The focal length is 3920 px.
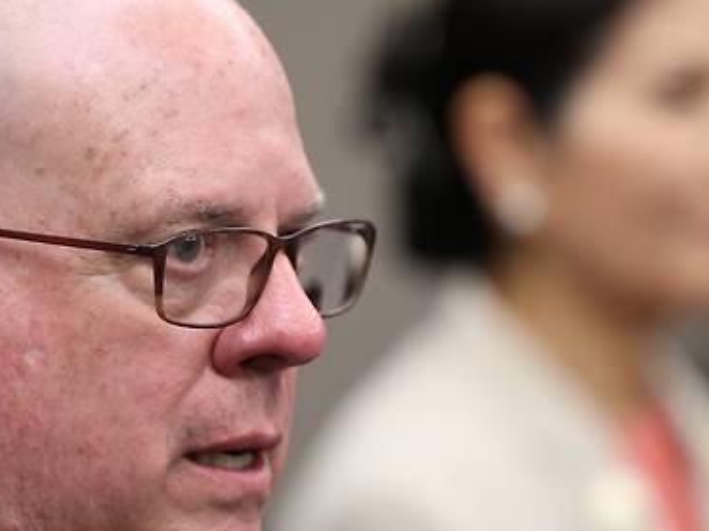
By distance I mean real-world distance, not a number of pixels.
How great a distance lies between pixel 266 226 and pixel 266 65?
0.43 ft

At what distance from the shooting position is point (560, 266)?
618 centimetres

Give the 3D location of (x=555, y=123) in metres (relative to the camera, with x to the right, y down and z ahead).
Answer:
(0.31, -0.22, 6.07)

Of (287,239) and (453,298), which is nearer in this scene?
(287,239)

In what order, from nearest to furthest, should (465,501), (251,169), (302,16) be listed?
(251,169), (465,501), (302,16)

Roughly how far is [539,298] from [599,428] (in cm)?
27

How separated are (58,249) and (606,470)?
3.12 meters

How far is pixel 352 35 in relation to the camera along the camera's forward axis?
369 inches

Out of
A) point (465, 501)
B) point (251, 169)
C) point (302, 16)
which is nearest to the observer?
point (251, 169)

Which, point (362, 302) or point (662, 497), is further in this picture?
point (362, 302)

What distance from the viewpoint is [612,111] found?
603 cm

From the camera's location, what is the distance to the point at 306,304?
3.02m

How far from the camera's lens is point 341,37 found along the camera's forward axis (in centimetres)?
936

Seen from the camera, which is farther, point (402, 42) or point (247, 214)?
point (402, 42)

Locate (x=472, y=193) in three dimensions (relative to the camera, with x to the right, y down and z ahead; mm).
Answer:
(191, -115, 6321)

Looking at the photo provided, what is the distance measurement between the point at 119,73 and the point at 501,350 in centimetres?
326

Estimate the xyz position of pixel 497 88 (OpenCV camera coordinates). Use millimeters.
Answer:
(226, -278, 6188)

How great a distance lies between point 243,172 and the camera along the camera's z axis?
9.62 ft

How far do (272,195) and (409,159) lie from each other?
11.5 feet

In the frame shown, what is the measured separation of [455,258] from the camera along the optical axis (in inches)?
251

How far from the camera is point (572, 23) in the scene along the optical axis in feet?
19.8

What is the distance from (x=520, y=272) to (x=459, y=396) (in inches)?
13.2

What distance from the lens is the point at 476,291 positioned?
6252 millimetres
